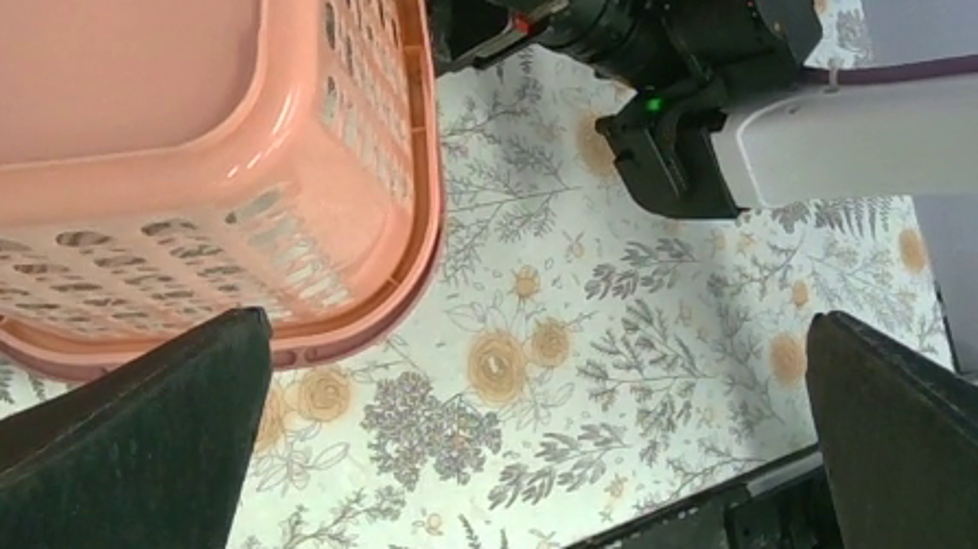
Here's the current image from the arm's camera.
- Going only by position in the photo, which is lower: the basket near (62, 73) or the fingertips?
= the fingertips
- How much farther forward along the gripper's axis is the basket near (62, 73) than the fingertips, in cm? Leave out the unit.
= 9.1
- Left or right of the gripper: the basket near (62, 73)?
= left
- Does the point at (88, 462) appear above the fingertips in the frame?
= no
